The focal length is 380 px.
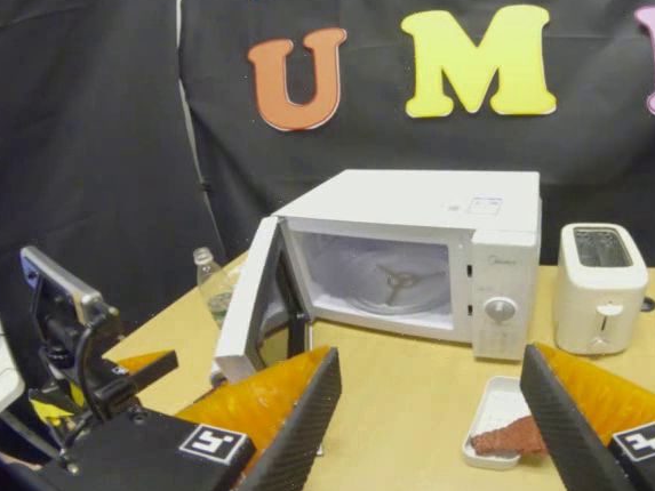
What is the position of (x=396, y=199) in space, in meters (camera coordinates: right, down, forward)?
(0.109, -0.084, 0.573)

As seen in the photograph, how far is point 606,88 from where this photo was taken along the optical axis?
546 mm

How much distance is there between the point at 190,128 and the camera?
1.142 metres

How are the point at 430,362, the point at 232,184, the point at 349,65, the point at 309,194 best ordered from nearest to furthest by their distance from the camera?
the point at 430,362, the point at 309,194, the point at 349,65, the point at 232,184

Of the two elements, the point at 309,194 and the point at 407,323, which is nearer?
the point at 407,323

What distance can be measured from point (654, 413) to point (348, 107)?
3.132ft

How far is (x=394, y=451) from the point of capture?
15.56 inches

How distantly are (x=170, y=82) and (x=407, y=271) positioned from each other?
94.4 cm

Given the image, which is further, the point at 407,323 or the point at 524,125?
the point at 524,125

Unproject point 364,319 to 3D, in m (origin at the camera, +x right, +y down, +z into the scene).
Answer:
(0.061, 0.148, 0.632)

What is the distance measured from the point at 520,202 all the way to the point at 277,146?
775 mm

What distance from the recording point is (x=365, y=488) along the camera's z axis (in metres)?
0.351

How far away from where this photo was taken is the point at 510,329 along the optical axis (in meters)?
0.443

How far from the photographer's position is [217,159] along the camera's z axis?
3.804ft

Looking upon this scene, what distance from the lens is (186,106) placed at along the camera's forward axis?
1.115m

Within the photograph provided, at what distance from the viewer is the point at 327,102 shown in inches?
35.73

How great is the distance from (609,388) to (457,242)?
1.245 feet

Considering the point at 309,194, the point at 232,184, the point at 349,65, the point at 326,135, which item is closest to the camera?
the point at 309,194

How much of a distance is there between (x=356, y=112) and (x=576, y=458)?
37.08 inches

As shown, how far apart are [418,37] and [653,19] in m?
0.582

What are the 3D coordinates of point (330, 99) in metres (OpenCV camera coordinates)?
(-0.006, -0.435, 0.900)

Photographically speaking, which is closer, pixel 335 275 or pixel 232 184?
pixel 335 275

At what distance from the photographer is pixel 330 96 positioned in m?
0.897
